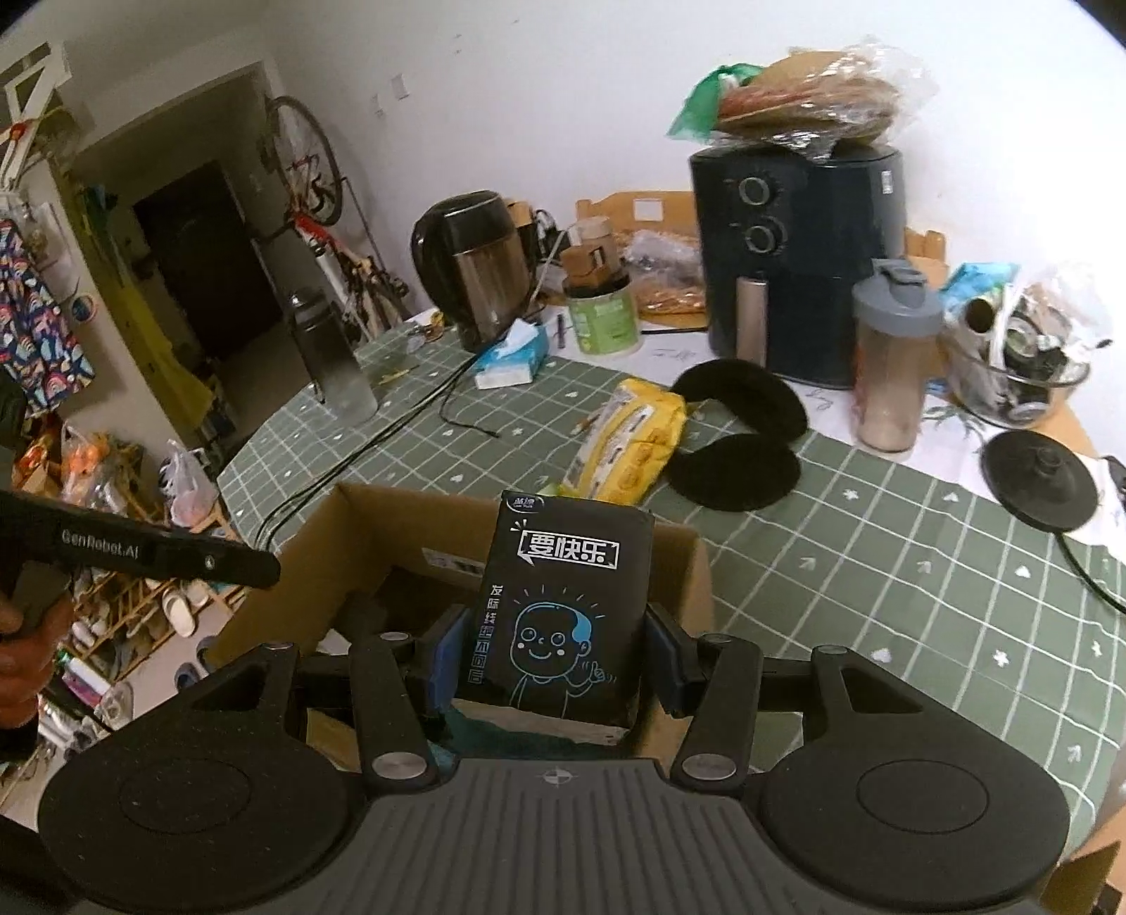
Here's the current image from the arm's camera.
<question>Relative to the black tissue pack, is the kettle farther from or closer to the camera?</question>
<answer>farther</answer>
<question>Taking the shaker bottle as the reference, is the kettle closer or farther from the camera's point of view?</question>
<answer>farther</answer>
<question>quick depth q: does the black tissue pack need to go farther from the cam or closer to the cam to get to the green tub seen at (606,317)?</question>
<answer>farther</answer>
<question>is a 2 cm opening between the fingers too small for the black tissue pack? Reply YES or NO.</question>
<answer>YES</answer>
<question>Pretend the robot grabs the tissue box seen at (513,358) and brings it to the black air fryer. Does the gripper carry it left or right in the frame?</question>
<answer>right</answer>
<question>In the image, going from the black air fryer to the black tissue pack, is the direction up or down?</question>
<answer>down</answer>
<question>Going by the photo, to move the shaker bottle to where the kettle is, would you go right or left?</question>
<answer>left</answer>
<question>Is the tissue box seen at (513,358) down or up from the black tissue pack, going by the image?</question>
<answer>up</answer>
